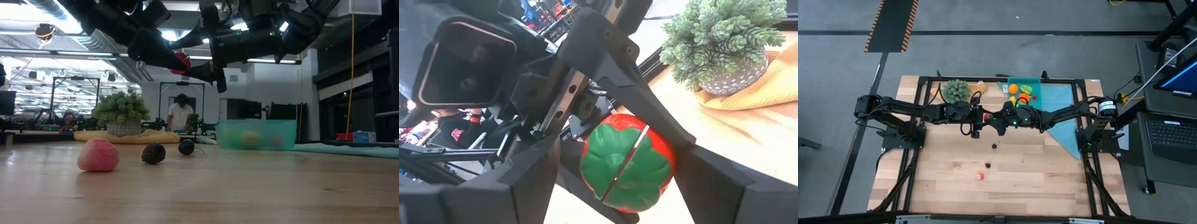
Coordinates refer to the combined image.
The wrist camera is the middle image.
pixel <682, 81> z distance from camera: 11.6in
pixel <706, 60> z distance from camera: 10.0in
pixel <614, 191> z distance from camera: 3.3in
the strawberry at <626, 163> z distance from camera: 3.2in
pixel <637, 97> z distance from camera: 3.8in
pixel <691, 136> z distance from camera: 3.6in
